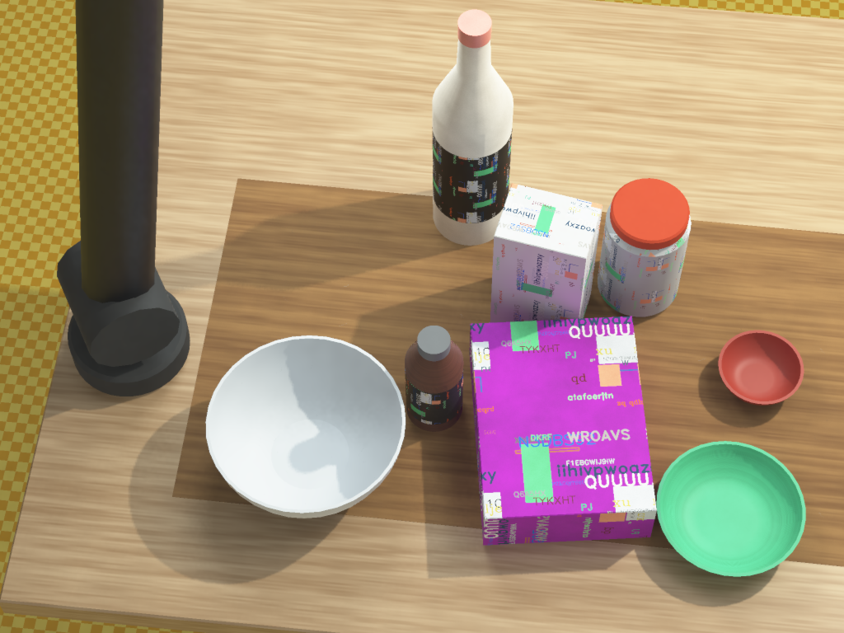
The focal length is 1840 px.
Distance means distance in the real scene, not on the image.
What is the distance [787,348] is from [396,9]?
0.585m

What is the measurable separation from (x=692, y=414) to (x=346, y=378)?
33.3cm

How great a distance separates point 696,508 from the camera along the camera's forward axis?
1708 millimetres

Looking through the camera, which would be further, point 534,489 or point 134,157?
point 534,489

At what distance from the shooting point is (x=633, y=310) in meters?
1.803

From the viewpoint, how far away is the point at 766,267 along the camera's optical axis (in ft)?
6.063

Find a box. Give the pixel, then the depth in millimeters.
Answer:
[543, 256], 1686 millimeters

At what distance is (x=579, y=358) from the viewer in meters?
1.728

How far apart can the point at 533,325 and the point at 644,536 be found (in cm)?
22.4

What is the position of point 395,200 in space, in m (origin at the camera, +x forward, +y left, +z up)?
(1.894, 0.028, 0.119)

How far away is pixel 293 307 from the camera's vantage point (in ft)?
5.999

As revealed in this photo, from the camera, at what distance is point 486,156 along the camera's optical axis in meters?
1.737

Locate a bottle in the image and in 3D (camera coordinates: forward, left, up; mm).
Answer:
[433,380], at (1676, -11, -58)

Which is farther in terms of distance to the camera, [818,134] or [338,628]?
[818,134]

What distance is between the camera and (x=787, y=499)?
1.698 m

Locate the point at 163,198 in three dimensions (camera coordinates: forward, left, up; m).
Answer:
(1.898, 0.266, 0.122)

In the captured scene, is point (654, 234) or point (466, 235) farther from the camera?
point (466, 235)

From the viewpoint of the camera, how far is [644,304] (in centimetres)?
179.2

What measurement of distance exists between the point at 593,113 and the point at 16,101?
1.212 metres
